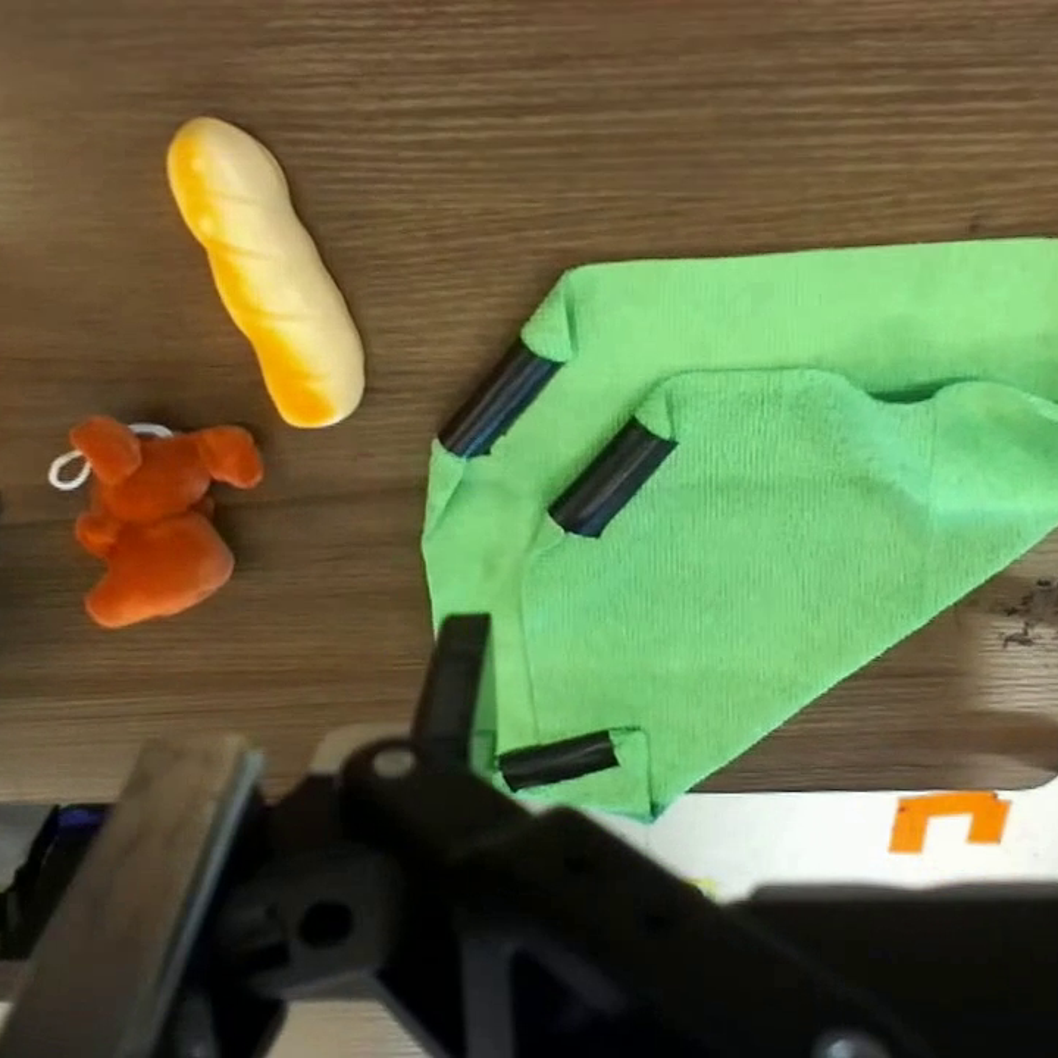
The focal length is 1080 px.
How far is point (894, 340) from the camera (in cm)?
34.5
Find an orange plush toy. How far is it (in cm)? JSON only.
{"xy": [143, 531], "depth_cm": 37.3}
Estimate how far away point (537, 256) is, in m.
0.34
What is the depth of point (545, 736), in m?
0.43
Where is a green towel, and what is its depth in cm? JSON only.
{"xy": [886, 391], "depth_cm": 35.5}
